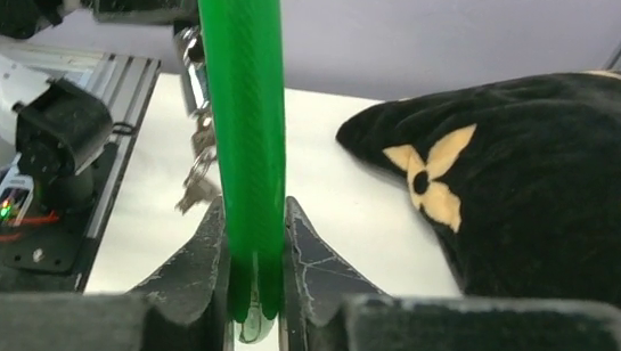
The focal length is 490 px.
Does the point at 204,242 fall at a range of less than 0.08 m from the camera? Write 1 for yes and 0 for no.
0

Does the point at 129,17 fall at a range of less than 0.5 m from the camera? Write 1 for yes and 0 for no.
1

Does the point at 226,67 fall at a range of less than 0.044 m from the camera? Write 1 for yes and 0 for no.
0

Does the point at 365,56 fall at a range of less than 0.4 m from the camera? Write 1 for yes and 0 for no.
0

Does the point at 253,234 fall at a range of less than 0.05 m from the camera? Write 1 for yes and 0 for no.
0

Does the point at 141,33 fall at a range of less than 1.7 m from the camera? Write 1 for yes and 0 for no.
1

